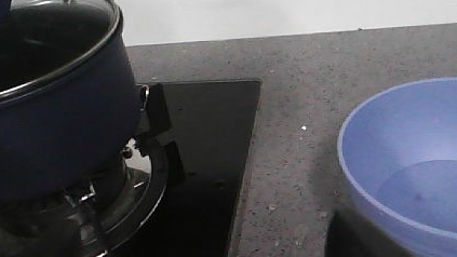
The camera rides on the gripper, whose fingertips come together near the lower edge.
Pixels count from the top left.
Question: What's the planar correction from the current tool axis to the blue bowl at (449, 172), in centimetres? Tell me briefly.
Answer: It's 18.0 cm to the right and 10.9 cm down.

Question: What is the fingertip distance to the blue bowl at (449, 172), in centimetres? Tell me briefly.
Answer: The blue bowl at (449, 172) is 32.3 cm away.

